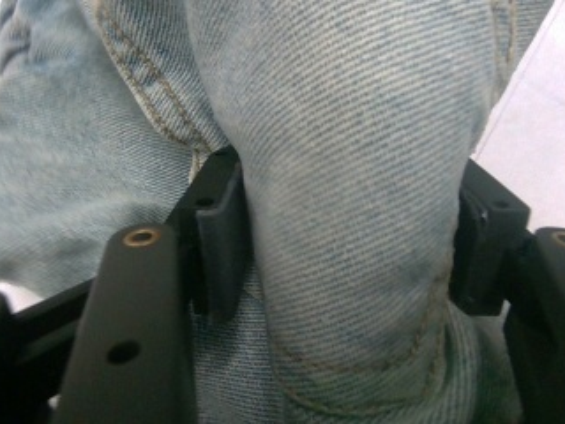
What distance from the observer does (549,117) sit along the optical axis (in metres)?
0.173

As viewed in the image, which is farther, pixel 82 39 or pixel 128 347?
pixel 82 39

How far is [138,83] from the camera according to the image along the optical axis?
0.104 metres

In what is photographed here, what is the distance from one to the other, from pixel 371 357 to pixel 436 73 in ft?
0.187

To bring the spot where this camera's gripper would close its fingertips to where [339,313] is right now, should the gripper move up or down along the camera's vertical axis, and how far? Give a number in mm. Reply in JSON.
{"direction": "down", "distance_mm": 25}

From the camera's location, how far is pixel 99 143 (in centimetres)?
11.1

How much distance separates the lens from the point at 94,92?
0.113 meters

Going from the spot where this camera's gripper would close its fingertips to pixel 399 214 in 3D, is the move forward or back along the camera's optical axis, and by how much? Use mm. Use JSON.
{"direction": "back", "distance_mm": 36}

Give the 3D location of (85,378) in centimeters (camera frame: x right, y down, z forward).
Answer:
(-2.6, 2.2, 5.2)

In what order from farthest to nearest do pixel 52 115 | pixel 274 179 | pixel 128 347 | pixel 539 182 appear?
pixel 539 182, pixel 52 115, pixel 274 179, pixel 128 347

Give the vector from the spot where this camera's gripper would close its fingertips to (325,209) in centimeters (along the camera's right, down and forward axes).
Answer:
(-0.4, 0.4, -3.4)

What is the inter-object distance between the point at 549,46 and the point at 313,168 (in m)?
0.183

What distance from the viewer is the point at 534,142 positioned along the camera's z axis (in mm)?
170

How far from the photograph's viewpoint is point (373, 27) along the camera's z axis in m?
0.065

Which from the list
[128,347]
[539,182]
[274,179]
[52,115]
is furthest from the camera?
[539,182]

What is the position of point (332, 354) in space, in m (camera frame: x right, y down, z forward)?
(0.011, 0.029, 0.079)

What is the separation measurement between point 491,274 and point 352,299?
0.034 m

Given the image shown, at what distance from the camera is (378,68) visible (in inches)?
2.59

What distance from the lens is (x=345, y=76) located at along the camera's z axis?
67mm

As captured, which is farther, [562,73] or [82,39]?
[562,73]

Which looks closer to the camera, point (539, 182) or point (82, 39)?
point (82, 39)

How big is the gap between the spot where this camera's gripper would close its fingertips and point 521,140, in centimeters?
12.1

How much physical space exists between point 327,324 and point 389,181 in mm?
32

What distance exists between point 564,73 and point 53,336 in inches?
8.97

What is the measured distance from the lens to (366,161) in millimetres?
69

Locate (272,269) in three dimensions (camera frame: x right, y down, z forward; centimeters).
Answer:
(-0.2, 1.2, 8.2)
